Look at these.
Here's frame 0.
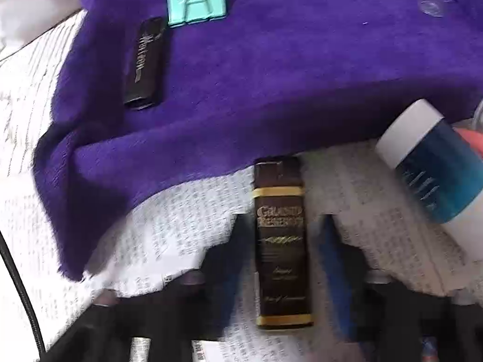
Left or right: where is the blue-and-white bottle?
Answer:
Right
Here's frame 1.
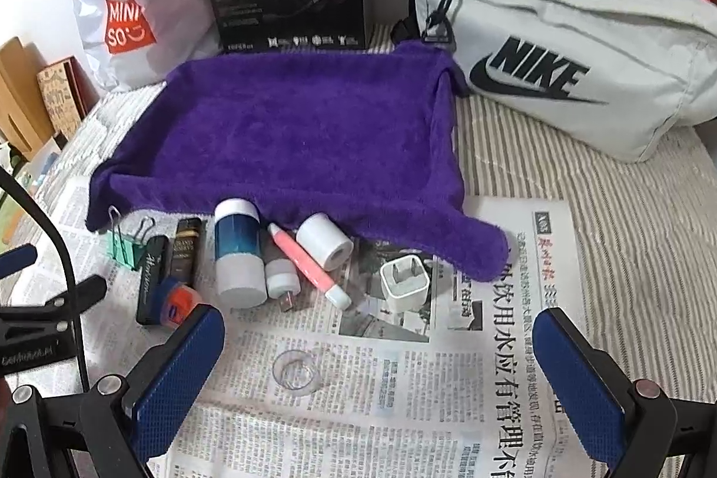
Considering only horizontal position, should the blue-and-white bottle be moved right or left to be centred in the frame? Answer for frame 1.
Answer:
Right
